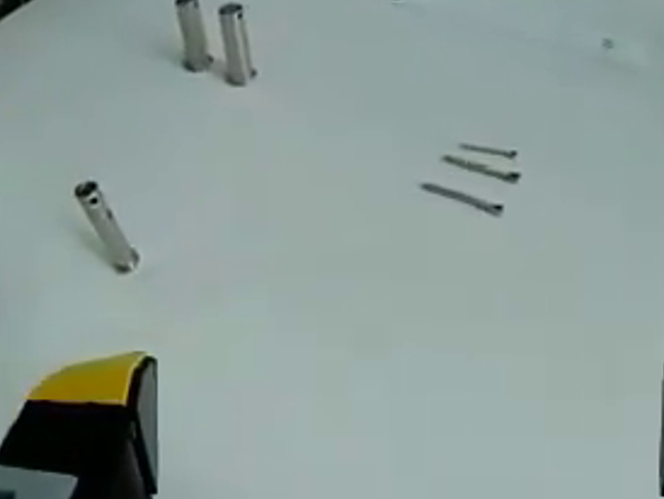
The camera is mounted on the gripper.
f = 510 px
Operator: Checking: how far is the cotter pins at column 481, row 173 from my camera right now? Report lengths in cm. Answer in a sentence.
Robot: Relative to the camera, the cotter pins at column 481, row 173 sits at a depth of 32.0 cm.
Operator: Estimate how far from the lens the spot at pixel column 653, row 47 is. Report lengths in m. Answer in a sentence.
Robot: The estimated depth of the spot at pixel column 653, row 47 from the camera is 0.406 m.
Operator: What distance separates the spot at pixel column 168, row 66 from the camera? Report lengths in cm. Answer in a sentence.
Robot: The spot at pixel column 168, row 66 appears at a camera distance of 42.3 cm.
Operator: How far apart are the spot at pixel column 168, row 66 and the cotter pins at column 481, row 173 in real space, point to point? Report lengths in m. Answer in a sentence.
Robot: Measured point to point, the spot at pixel column 168, row 66 and the cotter pins at column 481, row 173 are 0.288 m apart.
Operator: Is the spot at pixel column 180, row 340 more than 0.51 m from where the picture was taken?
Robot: Nope.
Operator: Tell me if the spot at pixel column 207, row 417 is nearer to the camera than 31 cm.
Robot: Yep.
